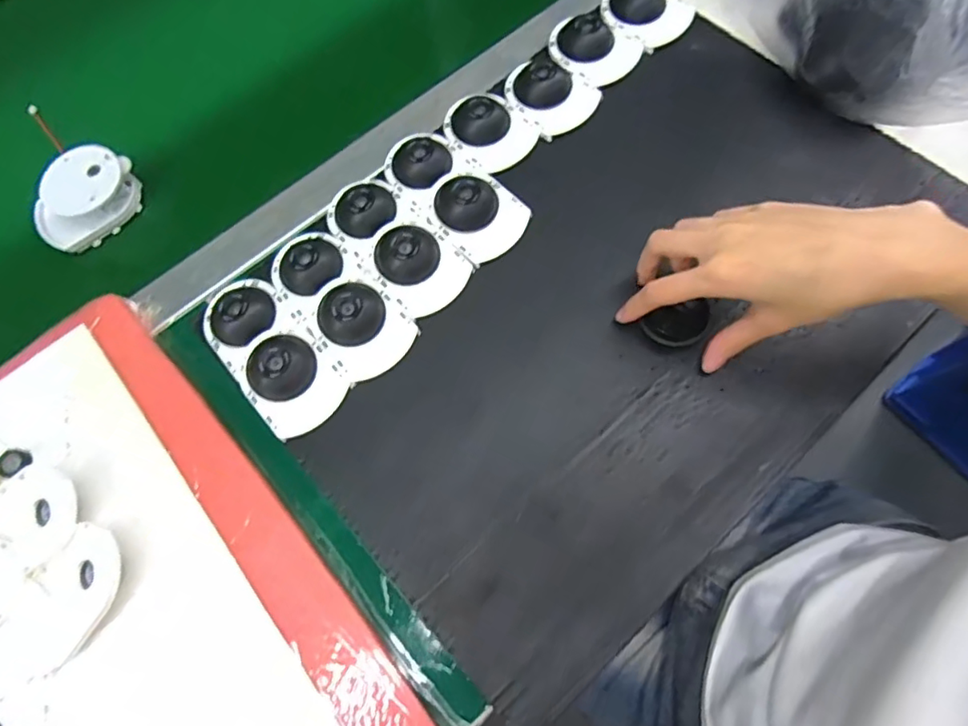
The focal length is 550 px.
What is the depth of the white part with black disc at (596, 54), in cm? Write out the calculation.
Edges: (558, 24), (628, 74)
Physical span ≈ 7.2 cm
Span in pixels = sqrt((628 - 558)^2 + (74 - 24)^2) = 86 px
Depth = focal length * physical span / span in pixels = 550 * 7.2 / 86 = 46.0 cm
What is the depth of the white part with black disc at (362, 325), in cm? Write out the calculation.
Edges: (324, 287), (395, 365)
Physical span ≈ 7.4 cm
Span in pixels = sqrt((395 - 324)^2 + (365 - 287)^2) = 105 px
Depth = focal length * physical span / span in pixels = 550 * 7.4 / 105 = 38.8 cm
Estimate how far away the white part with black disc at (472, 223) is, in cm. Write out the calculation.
Edges: (443, 180), (511, 248)
Physical span ≈ 7.2 cm
Span in pixels = sqrt((511 - 443)^2 + (248 - 180)^2) = 96 px
Depth = focal length * physical span / span in pixels = 550 * 7.2 / 96 = 41.2 cm
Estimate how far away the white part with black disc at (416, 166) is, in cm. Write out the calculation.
Edges: (387, 162), (453, 162)
Physical span ≈ 5.2 cm
Span in pixels = 453 - 387 = 66 px
Depth = focal length * physical span / span in pixels = 550 * 5.2 / 66 = 43.3 cm
